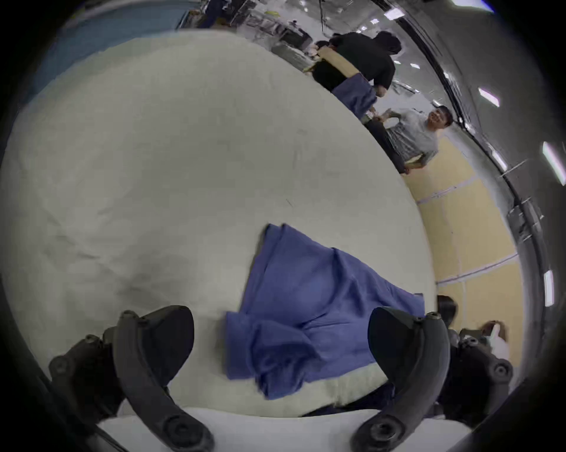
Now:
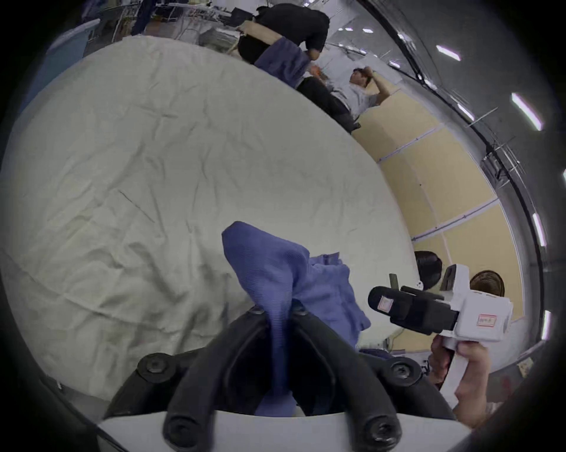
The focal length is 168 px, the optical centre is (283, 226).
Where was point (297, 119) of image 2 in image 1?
[380, 160]
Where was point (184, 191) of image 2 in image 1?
[349, 221]
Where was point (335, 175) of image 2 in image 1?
[405, 219]
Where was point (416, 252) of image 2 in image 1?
[438, 296]
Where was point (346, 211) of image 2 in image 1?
[411, 253]
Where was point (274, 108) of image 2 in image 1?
[367, 146]
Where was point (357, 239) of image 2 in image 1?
[416, 278]
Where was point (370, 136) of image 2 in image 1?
[412, 177]
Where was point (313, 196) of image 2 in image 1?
[399, 238]
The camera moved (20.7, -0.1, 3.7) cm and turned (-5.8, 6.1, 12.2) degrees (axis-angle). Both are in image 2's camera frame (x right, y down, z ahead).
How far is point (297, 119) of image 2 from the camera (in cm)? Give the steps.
Match in image 1: (380, 160)
Lens distortion: too large to triangulate
Estimated depth ≈ 53.6 cm
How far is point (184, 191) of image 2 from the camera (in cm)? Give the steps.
Match in image 1: (349, 221)
Lens distortion: too large to triangulate
Estimated depth ≈ 20.8 cm
